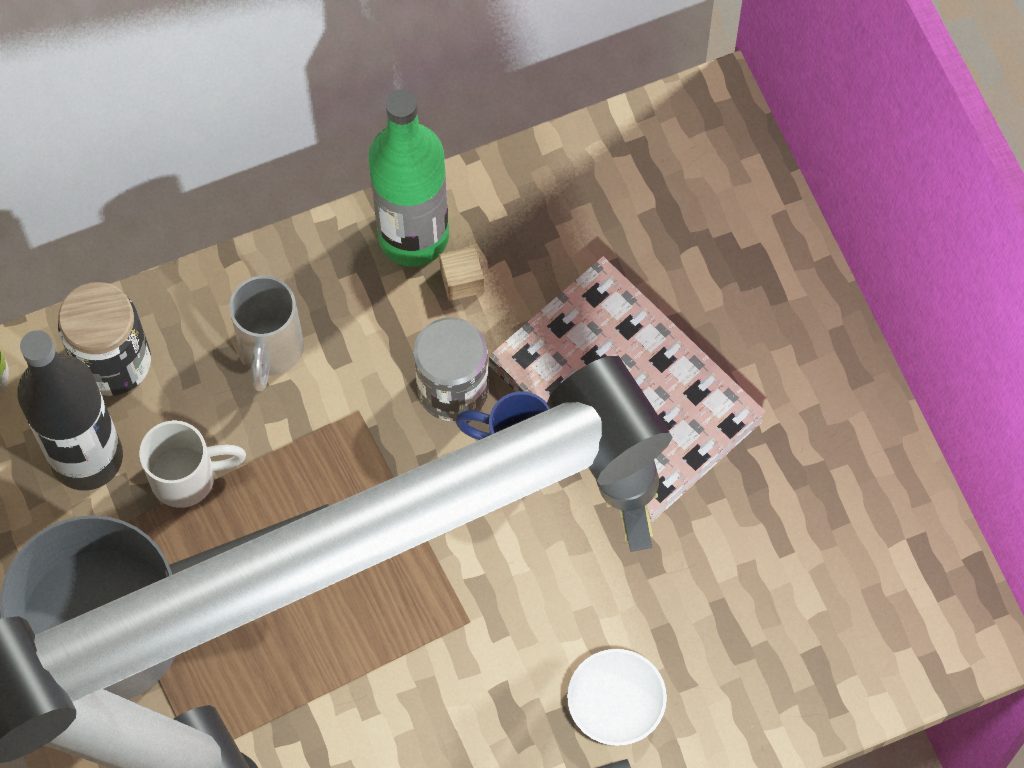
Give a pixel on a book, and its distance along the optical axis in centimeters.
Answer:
[652,358], 275.5 centimeters

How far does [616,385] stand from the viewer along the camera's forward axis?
7.409ft

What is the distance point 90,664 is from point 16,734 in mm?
78

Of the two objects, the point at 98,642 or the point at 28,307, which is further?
the point at 28,307

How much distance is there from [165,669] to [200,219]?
1.928 feet

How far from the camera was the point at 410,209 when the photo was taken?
2.693 metres

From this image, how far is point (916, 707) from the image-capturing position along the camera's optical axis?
264.7cm

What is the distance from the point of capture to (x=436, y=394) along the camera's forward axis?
2693mm

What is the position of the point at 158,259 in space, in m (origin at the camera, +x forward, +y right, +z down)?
(3.055, -0.405, -0.143)

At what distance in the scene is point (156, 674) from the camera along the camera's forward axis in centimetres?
263.8

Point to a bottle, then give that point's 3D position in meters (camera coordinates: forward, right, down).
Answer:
(409, 185), at (2.647, -0.102, -0.197)

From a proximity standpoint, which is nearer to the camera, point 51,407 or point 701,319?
point 51,407

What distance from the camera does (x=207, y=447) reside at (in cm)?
268.1

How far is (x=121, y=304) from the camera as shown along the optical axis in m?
2.675

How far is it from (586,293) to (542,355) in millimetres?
84

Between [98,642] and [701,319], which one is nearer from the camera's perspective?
[98,642]

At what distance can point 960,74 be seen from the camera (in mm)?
2308

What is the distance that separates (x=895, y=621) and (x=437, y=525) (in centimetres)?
68.9

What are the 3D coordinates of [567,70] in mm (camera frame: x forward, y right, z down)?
(3037, 63, -357)
